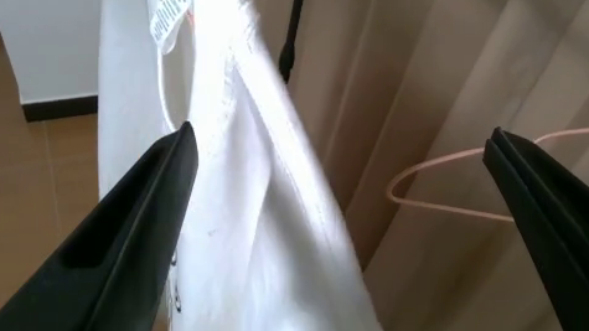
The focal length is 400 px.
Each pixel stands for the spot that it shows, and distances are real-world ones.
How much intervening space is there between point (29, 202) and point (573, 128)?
161.2cm

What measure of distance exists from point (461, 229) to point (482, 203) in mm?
96

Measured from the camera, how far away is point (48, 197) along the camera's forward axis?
1457 mm

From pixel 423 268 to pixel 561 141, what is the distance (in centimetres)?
50.6

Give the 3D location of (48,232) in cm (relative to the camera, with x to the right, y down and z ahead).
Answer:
(-82.1, 22.4, 136.1)

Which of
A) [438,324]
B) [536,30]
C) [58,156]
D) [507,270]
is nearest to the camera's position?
[536,30]

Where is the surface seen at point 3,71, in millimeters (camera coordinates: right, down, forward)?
(-1383, -449, 1923)

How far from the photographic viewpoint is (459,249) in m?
0.852

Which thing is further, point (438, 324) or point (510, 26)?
point (438, 324)

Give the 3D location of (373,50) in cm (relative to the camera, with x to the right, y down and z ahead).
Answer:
(17.8, -25.8, 87.6)

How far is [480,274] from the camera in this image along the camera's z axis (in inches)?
32.54

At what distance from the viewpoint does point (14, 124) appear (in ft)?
5.549

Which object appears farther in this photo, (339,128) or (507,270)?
(339,128)

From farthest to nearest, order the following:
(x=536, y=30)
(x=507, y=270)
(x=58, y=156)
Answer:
1. (x=58, y=156)
2. (x=507, y=270)
3. (x=536, y=30)

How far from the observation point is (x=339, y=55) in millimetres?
983

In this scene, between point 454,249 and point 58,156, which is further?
point 58,156

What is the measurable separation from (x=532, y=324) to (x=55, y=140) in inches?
69.05

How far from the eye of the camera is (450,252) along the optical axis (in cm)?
87.9

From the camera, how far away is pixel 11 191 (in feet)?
4.767

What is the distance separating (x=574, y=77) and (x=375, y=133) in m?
0.497

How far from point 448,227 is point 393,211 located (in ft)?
0.535

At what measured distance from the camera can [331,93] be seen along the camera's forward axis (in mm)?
1072

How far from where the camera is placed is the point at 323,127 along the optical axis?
1.168m
